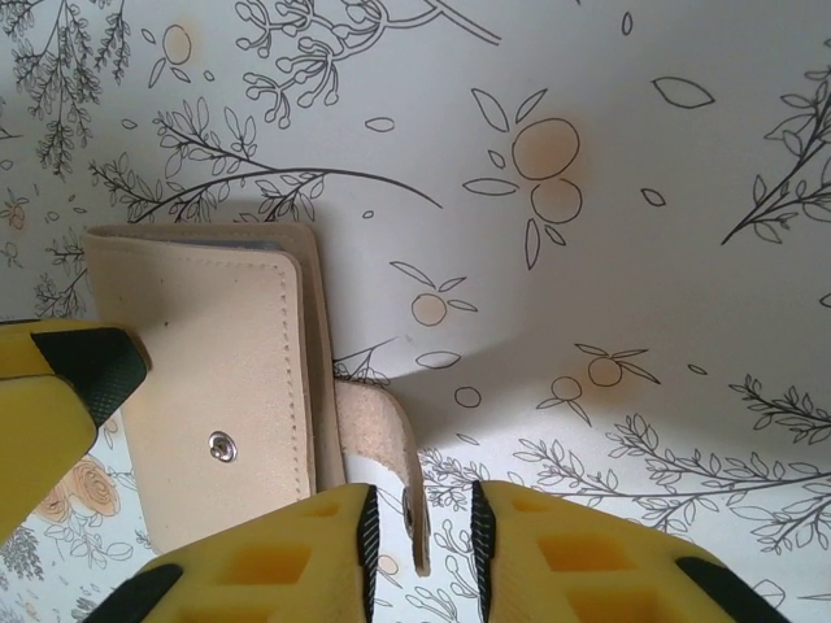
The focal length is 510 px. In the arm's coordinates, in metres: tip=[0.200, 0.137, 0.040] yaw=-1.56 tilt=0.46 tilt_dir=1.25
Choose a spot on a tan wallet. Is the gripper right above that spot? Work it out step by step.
Tan wallet: at (243, 425)
Where the gripper would land: (479, 425)
Gap right in the picture ≈ -0.056 m
Gap up in the picture ≈ -0.002 m
Picture right, in the arm's axes = (cos(yaw), sin(yaw)) = (cos(-1.56), sin(-1.56)) = (0.011, -1.000)
Picture up, in the arm's axes = (-sin(yaw), cos(yaw)) = (1.000, 0.011)
Move = gap right * picture right + gap up * picture up = -0.056 * (0.011, -1.000) + (-0.002) * (1.000, 0.011) = (-0.003, 0.056) m
New position = tip + move = (0.200, 0.137) + (-0.003, 0.056) = (0.197, 0.193) m
Length of the move = sqrt((-0.003)^2 + 0.056^2) = 0.056 m
Lined up (within 0.02 m)? 0.056 >= 0.02, so no
